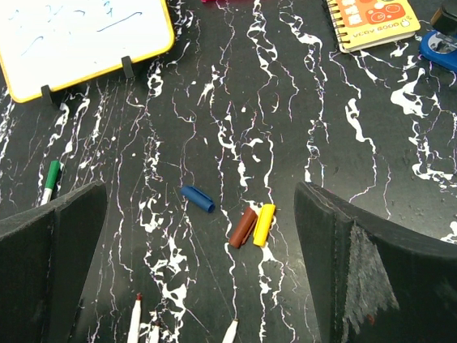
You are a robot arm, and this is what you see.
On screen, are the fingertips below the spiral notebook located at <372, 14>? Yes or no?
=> yes
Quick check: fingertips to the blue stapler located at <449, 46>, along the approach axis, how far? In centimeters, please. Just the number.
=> 19.7
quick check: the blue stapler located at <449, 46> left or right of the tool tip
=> right
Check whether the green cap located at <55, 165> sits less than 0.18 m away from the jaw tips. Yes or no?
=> no
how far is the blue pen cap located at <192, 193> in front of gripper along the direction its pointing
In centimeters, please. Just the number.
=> 10.7
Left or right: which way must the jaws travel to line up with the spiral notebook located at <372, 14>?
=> right
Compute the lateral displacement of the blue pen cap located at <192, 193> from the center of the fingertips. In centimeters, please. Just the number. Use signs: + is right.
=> -1.7
